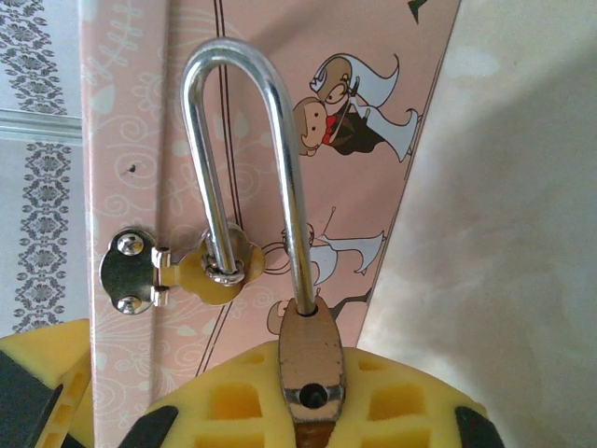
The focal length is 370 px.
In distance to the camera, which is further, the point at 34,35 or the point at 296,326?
the point at 34,35

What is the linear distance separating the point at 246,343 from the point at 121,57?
0.090 metres

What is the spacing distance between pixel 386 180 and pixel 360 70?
1.27 inches

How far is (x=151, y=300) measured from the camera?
0.324 feet

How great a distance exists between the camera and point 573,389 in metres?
0.069

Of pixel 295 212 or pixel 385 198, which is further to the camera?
pixel 385 198

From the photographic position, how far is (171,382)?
0.393 ft

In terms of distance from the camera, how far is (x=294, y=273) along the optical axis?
82mm

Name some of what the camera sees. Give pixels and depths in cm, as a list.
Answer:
- brass padlock (312, 359): 7.1 cm
- brass hasp (210, 266): 9.5 cm

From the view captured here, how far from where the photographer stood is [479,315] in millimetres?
87

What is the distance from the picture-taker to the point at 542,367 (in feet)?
0.243

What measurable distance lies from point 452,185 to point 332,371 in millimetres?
57

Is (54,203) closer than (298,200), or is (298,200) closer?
(298,200)

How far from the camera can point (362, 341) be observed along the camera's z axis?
0.130 metres

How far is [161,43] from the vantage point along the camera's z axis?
0.075m

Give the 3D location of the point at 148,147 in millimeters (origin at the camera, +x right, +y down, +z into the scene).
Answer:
(-35, -17, 83)

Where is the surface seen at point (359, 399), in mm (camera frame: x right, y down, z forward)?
(11, 33, 67)

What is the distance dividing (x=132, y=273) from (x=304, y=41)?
72mm
